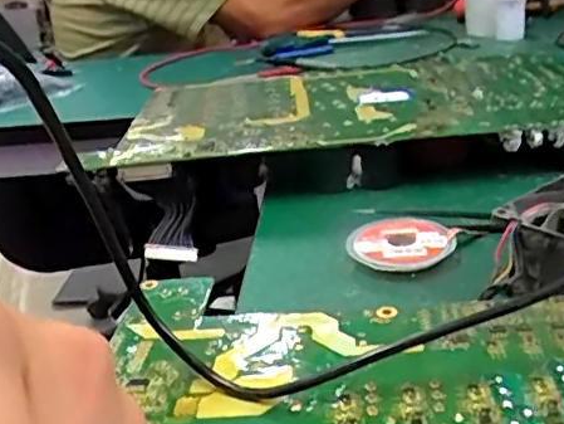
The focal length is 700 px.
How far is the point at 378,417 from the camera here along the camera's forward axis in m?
0.194

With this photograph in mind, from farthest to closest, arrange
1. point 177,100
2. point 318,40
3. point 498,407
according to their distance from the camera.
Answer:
point 318,40 > point 177,100 > point 498,407

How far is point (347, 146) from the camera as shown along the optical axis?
1.430ft

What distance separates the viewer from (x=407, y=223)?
1.221 feet

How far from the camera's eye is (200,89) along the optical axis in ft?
1.912

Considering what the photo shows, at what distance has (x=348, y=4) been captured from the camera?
3.599ft

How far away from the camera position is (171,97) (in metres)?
0.587

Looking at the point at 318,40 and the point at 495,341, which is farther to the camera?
the point at 318,40

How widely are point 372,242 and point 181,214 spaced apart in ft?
0.459

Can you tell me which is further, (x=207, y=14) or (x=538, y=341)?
(x=207, y=14)

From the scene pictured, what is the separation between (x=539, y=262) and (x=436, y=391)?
0.381 ft

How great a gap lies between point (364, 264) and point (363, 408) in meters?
0.150

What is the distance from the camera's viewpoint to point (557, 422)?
0.184 m

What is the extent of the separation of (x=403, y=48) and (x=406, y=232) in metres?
0.492

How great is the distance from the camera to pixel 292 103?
1.675ft

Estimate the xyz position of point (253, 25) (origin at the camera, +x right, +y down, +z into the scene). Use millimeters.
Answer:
(-42, -272, 1028)

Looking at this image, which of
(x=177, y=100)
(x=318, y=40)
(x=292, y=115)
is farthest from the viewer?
(x=318, y=40)

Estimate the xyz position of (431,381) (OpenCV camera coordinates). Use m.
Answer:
(0.044, 0.050, 0.206)

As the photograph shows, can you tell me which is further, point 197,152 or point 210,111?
point 210,111

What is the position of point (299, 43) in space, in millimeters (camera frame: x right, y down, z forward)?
(22, -205, 852)

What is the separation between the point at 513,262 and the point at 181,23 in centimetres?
87.1

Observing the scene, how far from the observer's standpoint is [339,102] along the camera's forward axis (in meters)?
0.501
